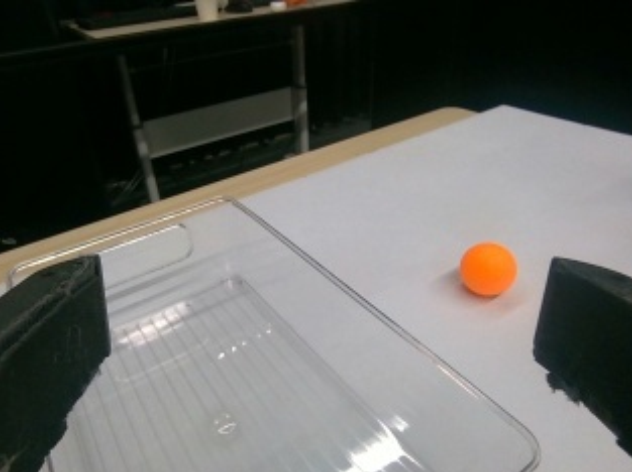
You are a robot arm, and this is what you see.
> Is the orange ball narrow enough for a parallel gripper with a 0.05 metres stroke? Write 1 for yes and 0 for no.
1
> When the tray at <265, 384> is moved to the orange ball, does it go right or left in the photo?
right
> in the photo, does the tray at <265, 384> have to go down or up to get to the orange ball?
up
